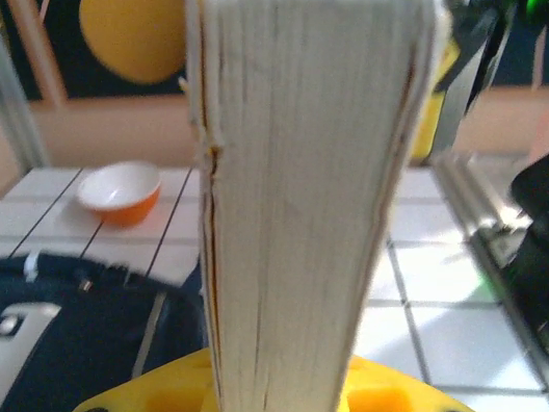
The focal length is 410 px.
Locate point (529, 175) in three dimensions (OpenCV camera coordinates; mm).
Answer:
(251, -30, 417)

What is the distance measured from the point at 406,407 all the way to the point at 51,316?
393 millimetres

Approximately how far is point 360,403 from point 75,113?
77.6 centimetres

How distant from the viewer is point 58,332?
1.157 ft

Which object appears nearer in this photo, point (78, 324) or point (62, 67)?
point (78, 324)

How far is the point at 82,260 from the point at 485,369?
427mm

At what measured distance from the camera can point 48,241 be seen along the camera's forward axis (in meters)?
0.550

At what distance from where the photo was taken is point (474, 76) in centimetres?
20.3

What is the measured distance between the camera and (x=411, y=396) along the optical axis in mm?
68

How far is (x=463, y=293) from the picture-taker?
46.2 centimetres

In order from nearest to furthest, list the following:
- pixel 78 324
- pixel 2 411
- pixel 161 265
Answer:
pixel 2 411
pixel 78 324
pixel 161 265

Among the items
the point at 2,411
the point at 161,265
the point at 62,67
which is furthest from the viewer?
the point at 62,67

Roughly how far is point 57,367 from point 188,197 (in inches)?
13.80

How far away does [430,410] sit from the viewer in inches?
2.54

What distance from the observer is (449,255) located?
0.514 meters

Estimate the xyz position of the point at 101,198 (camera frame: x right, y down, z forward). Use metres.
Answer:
(-0.252, -0.011, 0.585)

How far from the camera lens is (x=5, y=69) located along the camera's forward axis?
26.15 inches

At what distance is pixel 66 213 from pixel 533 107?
2.490 feet

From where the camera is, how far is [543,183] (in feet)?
1.311

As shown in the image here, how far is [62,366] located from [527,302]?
17.94 inches

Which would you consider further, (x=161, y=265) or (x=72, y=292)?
(x=161, y=265)

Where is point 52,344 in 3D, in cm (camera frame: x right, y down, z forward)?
(-19.3, 12.0, 34.1)

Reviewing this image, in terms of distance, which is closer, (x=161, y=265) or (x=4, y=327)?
(x=4, y=327)
